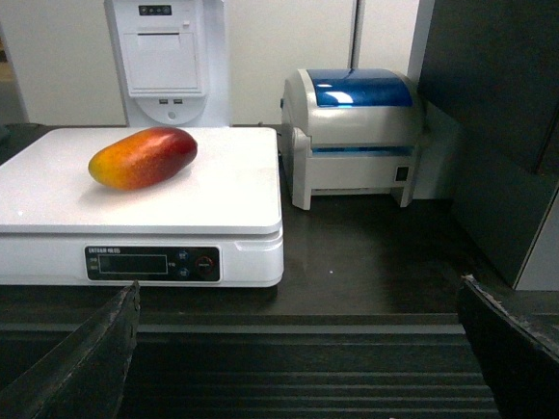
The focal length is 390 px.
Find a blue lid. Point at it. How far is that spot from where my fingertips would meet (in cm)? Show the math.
Where the fingertips would meet: pixel (293, 297), depth ~ 10.1 cm
Blue lid: pixel (392, 91), depth ~ 50.3 cm
Forward = object depth - fingertip depth = 50.3 - 10.1 = 40.2 cm
Right of the fingertips ~ 16.3 cm
Down from the fingertips ~ -17.3 cm
Distance = sqrt(forward**2 + right**2 + down**2) = sqrt(40.2**2 + 16.3**2 + (-17.3)**2) = 46.7 cm
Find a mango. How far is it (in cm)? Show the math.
Location: (145, 159)
Edge pixels: (97, 180), (192, 137)
Apparent size = sqrt((192 - 97)**2 + (180 - 137)**2) = 104 px
True size ~ 11.1 cm
Distance = focal length * true size / apparent size = 390 * 11.1 / 104 = 41.6 cm
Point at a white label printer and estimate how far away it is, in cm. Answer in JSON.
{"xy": [352, 120], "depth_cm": 49.6}
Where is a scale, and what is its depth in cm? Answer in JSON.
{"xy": [108, 246], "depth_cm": 37.1}
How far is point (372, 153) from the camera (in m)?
0.520
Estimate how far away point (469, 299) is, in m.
0.094
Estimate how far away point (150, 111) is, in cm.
65.6
